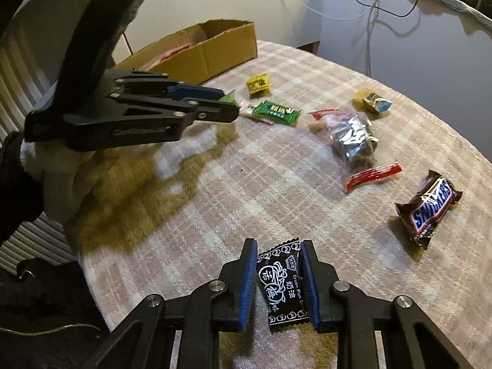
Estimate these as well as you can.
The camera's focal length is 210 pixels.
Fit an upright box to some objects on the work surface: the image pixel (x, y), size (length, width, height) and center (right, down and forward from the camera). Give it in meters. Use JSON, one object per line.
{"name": "clear plastic snack packet", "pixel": [365, 159], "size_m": [0.074, 0.061, 0.029], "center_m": [0.092, -0.038, 0.155]}

